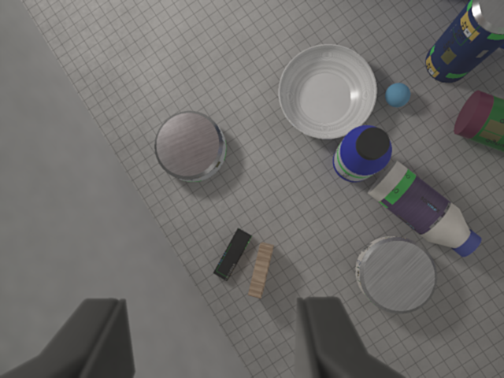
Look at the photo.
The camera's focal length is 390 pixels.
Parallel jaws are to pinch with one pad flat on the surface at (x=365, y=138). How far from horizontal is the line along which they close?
90°

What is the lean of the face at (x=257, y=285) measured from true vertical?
90°

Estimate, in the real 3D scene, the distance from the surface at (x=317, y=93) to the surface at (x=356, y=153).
137 millimeters

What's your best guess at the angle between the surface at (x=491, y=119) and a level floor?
18°

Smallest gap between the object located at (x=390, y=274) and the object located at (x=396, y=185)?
10 millimeters

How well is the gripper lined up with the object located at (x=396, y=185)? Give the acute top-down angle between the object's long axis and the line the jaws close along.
41°

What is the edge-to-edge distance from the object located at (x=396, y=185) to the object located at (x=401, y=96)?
68 millimeters

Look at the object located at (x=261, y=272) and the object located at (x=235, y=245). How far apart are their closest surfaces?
14 millimeters

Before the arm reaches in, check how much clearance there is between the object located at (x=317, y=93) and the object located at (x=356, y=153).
4 millimeters

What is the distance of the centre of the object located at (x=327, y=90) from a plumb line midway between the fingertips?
198 millimeters

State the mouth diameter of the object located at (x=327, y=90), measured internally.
113 millimeters

